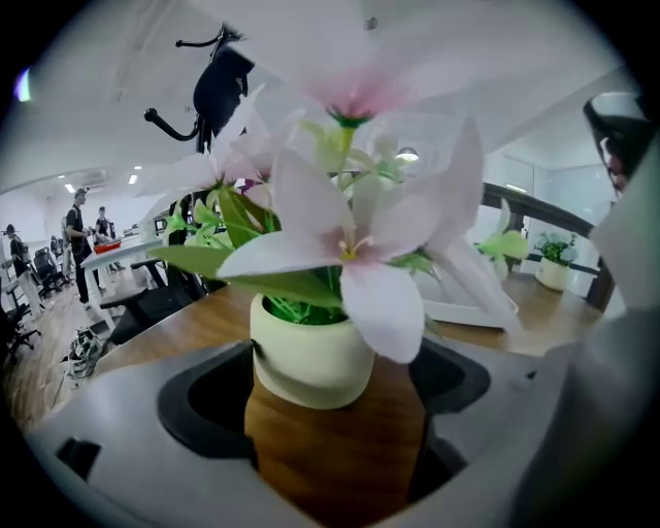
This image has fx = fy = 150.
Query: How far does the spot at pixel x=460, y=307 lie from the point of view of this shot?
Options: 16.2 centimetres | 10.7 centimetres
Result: 16.2 centimetres
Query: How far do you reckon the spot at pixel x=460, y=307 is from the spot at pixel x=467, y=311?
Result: 1.1 centimetres
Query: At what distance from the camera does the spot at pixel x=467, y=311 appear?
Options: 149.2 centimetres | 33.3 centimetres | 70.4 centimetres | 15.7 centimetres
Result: 15.7 centimetres
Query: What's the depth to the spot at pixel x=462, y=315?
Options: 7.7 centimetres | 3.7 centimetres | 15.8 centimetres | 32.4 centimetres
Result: 15.8 centimetres
